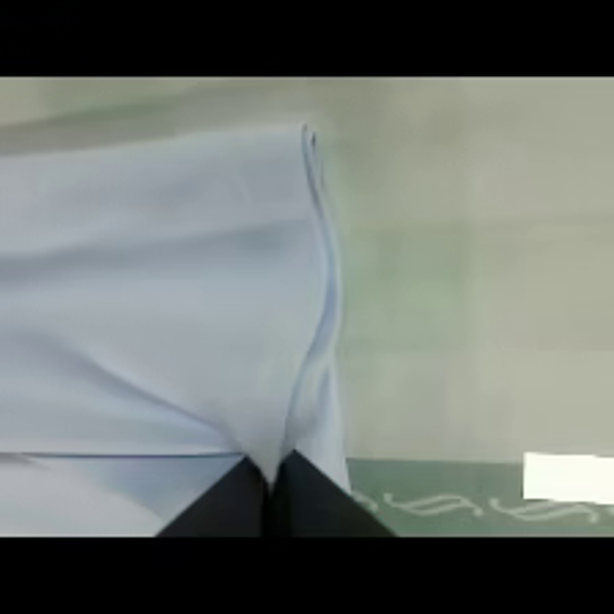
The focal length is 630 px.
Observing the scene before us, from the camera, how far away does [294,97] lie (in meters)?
0.18

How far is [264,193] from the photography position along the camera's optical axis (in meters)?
0.20

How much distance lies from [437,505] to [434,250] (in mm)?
99

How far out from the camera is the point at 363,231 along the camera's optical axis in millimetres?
194

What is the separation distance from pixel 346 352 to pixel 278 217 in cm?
5.2

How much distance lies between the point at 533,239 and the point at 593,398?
5.8cm

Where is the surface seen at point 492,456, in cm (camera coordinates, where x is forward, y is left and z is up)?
(21.8, -7.8, -4.0)

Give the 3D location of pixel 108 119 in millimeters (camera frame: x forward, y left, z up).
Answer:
(198, 50, 70)

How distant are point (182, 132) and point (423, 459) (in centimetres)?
13.9

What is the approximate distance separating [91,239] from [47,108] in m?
0.04

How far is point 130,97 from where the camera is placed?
193mm

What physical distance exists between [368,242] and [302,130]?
3.9cm

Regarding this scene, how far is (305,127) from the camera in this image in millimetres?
185

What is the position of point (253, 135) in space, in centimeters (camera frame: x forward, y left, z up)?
(19.0, 0.4, 6.2)

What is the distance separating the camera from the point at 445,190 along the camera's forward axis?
0.602ft

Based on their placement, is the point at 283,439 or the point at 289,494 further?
the point at 283,439

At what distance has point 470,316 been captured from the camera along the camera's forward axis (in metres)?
0.20

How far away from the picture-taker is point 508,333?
0.647 feet

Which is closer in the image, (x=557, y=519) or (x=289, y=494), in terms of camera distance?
(x=289, y=494)

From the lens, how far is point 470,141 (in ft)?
0.58
